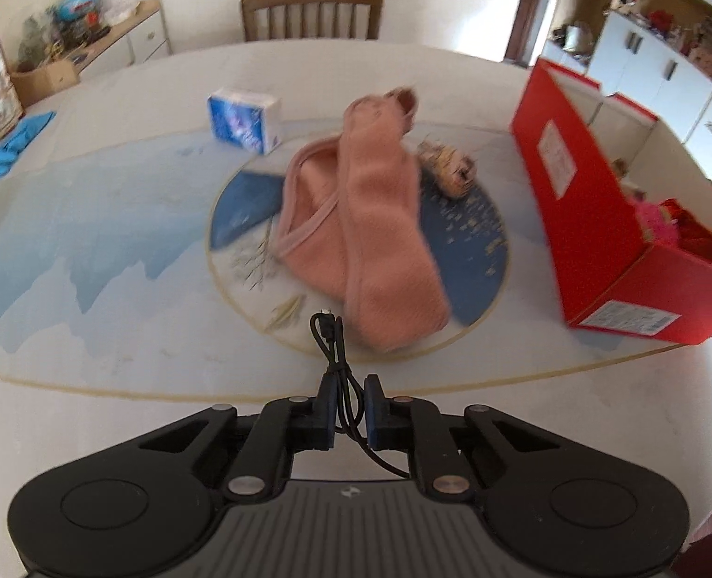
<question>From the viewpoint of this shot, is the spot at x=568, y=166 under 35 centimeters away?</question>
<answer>Yes.</answer>
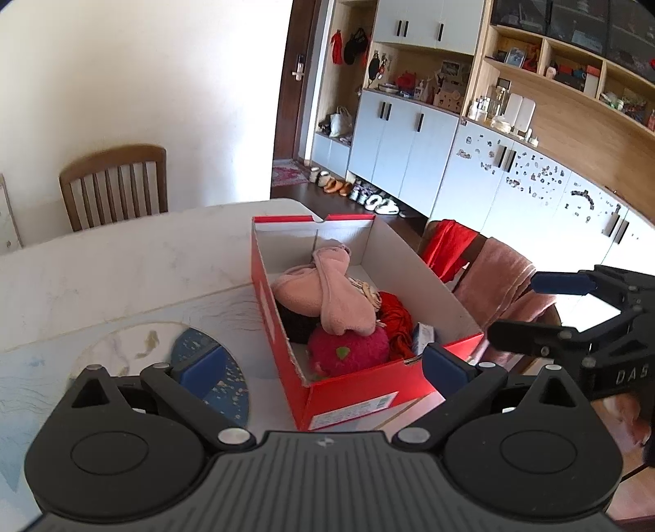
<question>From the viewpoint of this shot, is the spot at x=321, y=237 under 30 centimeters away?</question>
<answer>No.</answer>
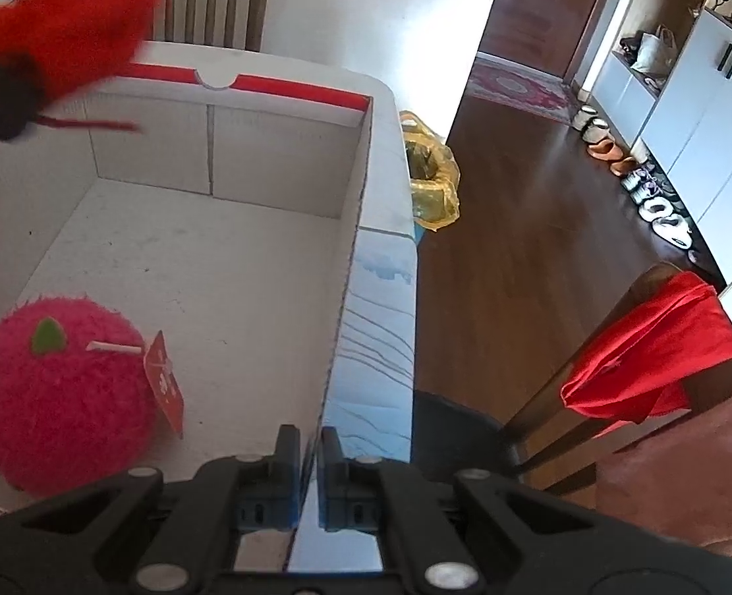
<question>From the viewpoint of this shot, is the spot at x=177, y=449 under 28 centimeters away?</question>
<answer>Yes.</answer>
